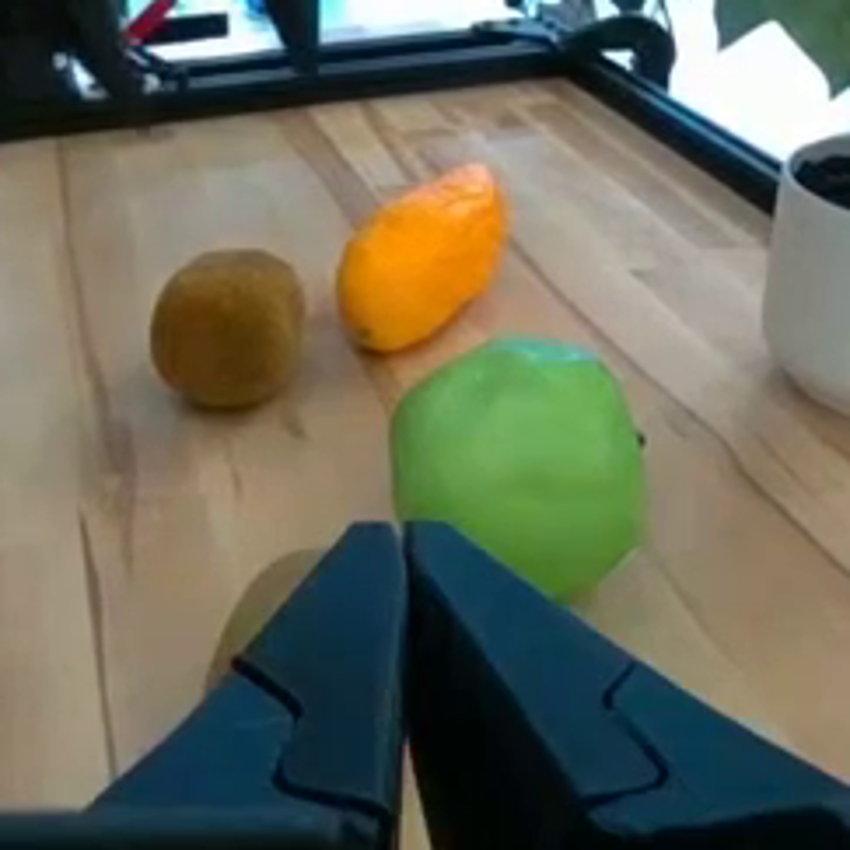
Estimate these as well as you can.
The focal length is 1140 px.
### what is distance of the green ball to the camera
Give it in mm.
309 millimetres.

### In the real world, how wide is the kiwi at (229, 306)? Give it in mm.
57 millimetres.

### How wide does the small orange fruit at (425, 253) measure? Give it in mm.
53 millimetres.

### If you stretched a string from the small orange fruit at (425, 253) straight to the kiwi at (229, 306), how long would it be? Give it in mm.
92 millimetres.

